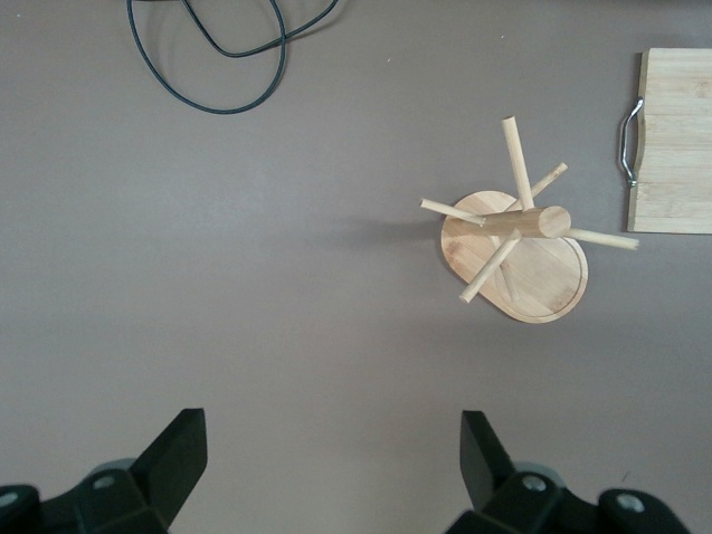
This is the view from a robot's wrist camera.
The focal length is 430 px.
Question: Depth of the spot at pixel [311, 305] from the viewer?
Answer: The camera is 62.5 cm from the spot at pixel [311, 305].

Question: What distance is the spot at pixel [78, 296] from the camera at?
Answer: I'd say 63.9 cm.

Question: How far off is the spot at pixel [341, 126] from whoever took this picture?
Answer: About 60.3 cm from the camera.

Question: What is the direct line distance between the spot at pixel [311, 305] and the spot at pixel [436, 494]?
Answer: That's roughly 34.0 cm.

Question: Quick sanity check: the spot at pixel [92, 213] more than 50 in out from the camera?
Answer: No

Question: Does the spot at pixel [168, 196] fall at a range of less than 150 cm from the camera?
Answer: Yes

